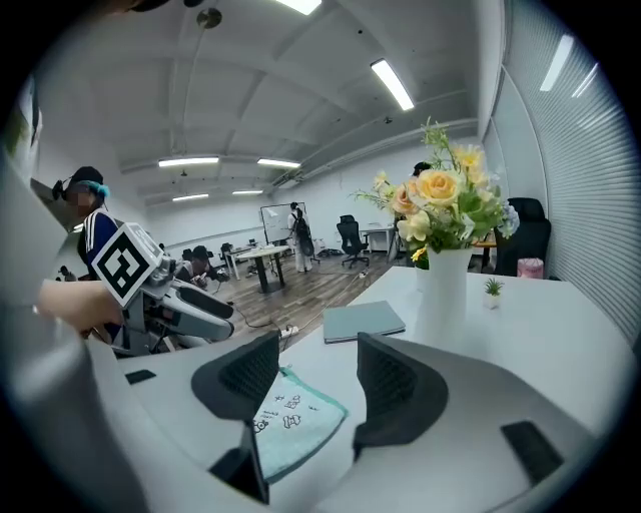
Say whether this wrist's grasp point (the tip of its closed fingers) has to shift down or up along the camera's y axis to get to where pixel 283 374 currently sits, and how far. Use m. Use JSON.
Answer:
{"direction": "down", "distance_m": 0.191}

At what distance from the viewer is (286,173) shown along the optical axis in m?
4.483

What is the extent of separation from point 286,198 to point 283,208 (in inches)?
79.22

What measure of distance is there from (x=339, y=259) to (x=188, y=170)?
4.568 m

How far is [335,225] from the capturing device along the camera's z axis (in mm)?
4385

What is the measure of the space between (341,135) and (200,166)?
3.550m

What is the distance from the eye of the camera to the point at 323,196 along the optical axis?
443.2 cm

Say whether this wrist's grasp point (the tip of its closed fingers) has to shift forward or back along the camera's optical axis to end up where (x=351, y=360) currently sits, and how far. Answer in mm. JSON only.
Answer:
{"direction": "forward", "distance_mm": 182}

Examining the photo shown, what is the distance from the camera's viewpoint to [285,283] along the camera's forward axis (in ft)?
9.302

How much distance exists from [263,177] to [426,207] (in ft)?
18.718

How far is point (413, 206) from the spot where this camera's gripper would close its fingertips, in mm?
154

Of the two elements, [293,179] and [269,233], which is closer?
[269,233]

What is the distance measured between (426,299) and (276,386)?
31.5 cm

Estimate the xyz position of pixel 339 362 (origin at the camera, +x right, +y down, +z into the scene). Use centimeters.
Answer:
(4.8, 22.7, 28.9)

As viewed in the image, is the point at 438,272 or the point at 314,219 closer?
the point at 438,272

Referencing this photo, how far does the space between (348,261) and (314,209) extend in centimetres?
224.6

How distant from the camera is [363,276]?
2583 millimetres

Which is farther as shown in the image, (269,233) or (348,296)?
(269,233)

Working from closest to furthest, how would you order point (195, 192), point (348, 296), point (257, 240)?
point (348, 296) → point (195, 192) → point (257, 240)

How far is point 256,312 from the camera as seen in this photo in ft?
6.270

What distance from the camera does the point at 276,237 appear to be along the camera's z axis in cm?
347.2

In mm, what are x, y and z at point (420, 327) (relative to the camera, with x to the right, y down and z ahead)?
(197, 133, 242)

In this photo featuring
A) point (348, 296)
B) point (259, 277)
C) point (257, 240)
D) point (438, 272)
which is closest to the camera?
point (438, 272)

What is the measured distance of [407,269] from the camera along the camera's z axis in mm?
749

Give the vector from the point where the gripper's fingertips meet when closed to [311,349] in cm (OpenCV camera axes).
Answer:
(-0.5, 17.1, 23.0)

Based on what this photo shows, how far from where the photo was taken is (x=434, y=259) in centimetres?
20.4

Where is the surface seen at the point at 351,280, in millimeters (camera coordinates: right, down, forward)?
(585, 391, 2559)
